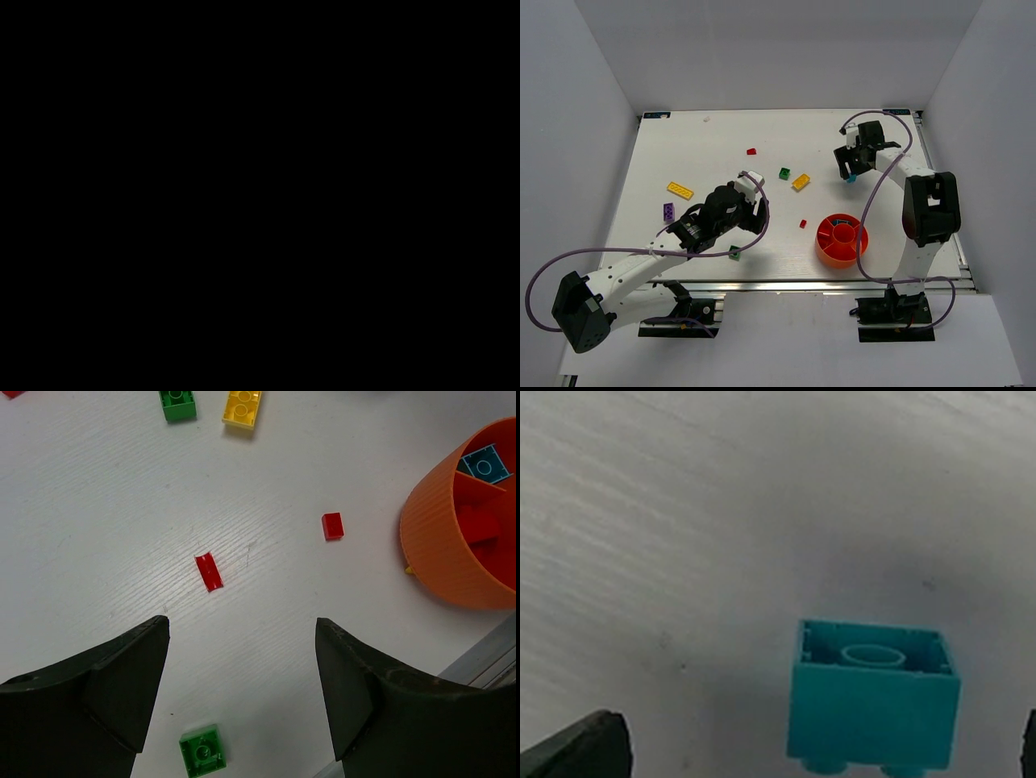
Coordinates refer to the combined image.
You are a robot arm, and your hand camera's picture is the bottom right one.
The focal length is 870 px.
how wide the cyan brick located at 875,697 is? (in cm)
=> Approx. 3.2 cm.
